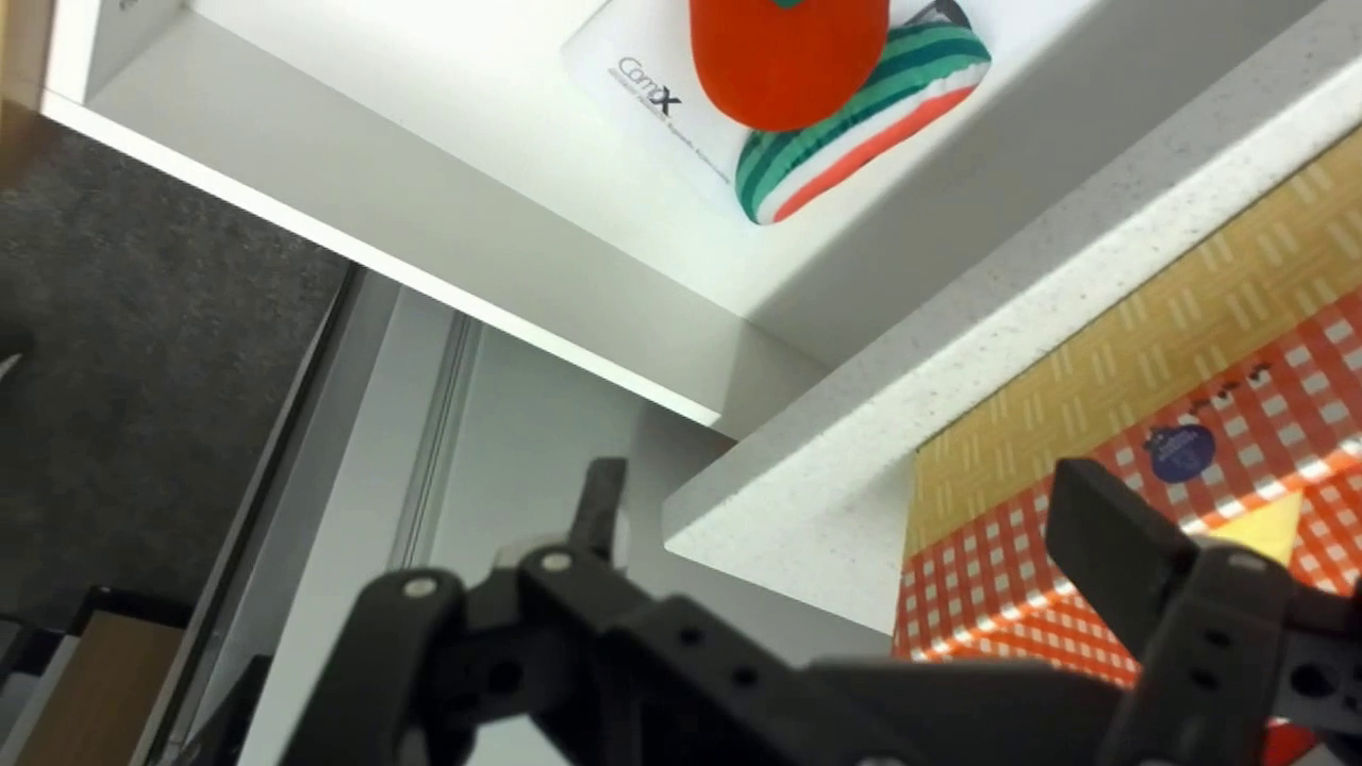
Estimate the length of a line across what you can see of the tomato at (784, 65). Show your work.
Actual size ≈ 7.5 cm
Endpoints: (695, 65), (875, 65)
Apparent size = 875 - 695 = 180 px
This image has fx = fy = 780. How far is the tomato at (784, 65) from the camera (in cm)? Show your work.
Distance = focal length × actual size / apparent size = 780 × 7.5 / 180 = 32.5 cm
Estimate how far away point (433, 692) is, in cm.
9.9
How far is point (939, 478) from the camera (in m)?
0.33
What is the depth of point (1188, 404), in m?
0.23
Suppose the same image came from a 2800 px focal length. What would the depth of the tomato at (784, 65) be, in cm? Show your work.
Distance = focal length × actual size / apparent size = 2800 × 7.5 / 180 = 116.7 cm
